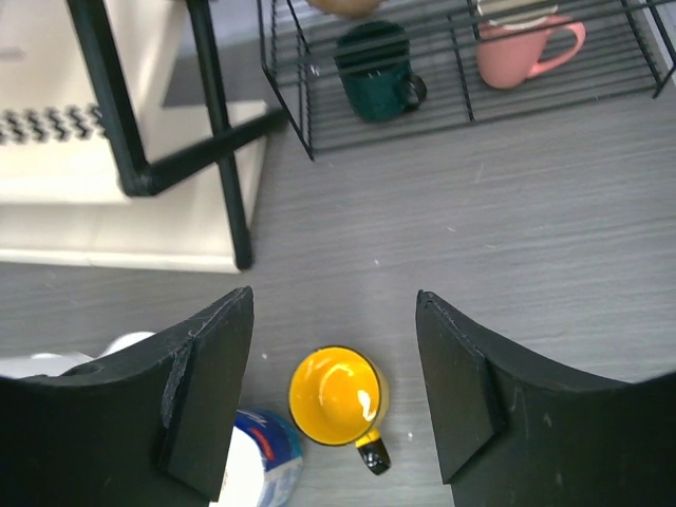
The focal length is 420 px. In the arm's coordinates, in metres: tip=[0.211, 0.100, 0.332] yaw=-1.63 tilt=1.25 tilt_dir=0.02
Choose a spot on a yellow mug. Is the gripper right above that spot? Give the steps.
Yellow mug: at (339, 391)
Spot straight below the gripper: (410, 374)
Gap right in the image ≈ -0.076 m
Gap up in the image ≈ -0.018 m
Image right, in the arm's axes = (cos(yaw), sin(yaw)) = (cos(-1.63), sin(-1.63)) = (-0.059, -0.998)
Image up, in the arm's axes = (-sin(yaw), cos(yaw)) = (0.998, -0.059)
Move = gap right × image right + gap up × image up = -0.076 × (-0.059, -0.998) + (-0.018) × (0.998, -0.059) = (-0.013, 0.077) m
New position = tip + move = (0.211, 0.100) + (-0.013, 0.077) = (0.198, 0.177) m
Length of the move = √((-0.013)² + 0.077²) = 0.078 m
Lined up (within 0.02 m)? 0.078 ≥ 0.02, so no
